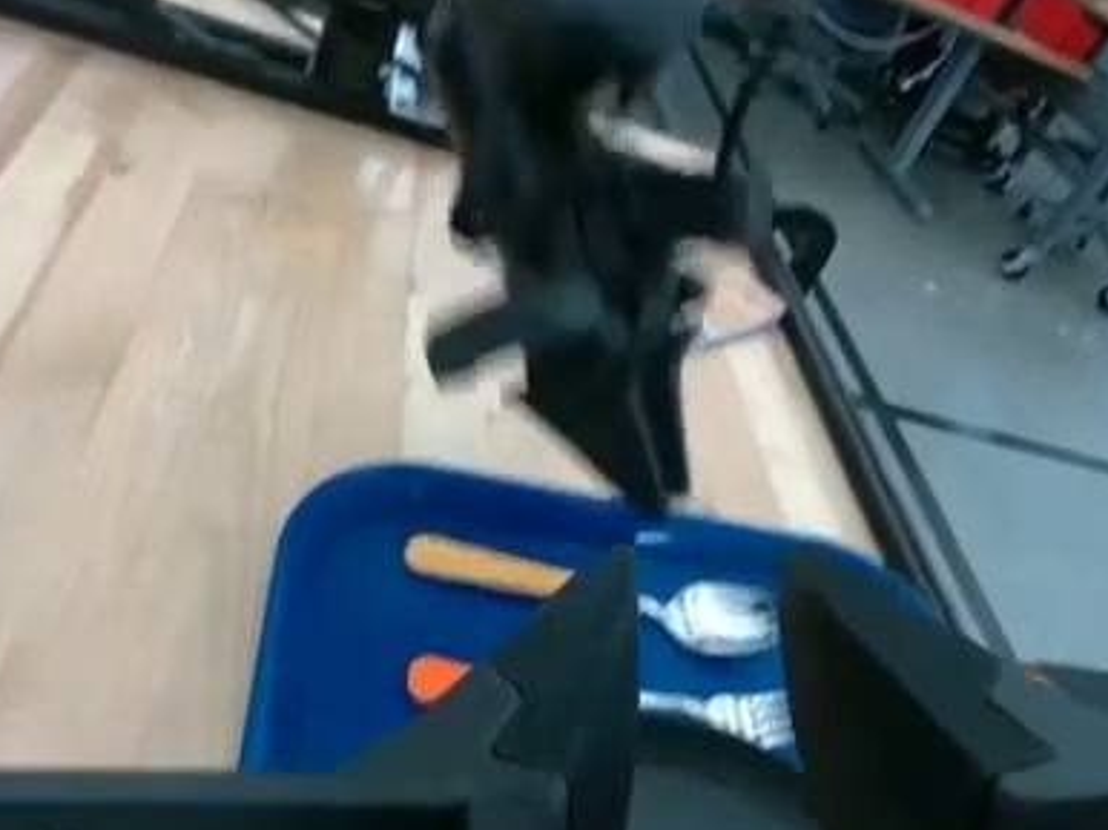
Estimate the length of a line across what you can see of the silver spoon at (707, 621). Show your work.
Real span ≈ 3.8 cm
Opposite edges: (707, 581), (707, 656)
Apparent span = 656 - 581 = 75 px
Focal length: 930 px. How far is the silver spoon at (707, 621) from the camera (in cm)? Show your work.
Depth = focal length * real span / apparent span = 930 * 3.8 / 75 = 47.1 cm
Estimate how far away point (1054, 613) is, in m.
2.103
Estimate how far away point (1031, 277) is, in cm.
370.7
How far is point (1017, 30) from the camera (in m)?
3.450
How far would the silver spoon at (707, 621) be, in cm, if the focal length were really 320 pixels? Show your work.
Depth = focal length * real span / apparent span = 320 * 3.8 / 75 = 16.2 cm
